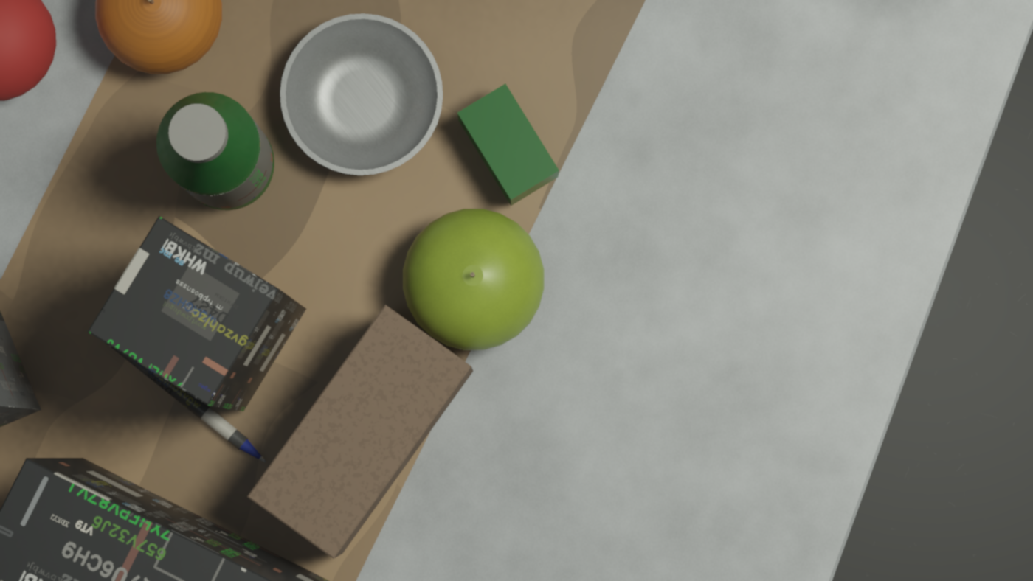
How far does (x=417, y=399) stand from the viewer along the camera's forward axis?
1610 mm

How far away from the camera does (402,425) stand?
1.609 m

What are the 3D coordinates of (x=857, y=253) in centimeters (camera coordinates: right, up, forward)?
(19.9, 2.2, 170.7)

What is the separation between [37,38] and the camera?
1659 millimetres

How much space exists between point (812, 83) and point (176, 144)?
393 millimetres

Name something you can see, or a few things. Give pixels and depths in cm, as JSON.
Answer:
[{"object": "bottle", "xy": [215, 151], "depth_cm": 154.3}, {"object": "block", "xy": [508, 144], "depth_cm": 166.7}]

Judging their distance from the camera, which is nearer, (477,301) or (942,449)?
(477,301)

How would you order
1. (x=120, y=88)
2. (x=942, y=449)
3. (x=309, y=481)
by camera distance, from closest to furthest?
1. (x=309, y=481)
2. (x=120, y=88)
3. (x=942, y=449)

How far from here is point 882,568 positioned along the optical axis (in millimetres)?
2423

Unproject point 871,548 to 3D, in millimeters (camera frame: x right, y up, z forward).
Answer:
(294, -213, 2424)

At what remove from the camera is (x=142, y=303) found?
59.06 inches

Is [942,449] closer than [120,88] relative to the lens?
No

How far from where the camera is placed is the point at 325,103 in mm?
1706

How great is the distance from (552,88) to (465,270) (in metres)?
0.143

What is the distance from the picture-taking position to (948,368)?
2432 millimetres

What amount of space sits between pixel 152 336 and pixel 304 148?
217 millimetres

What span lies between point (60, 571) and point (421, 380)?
0.770 feet

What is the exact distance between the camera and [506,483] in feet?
5.572
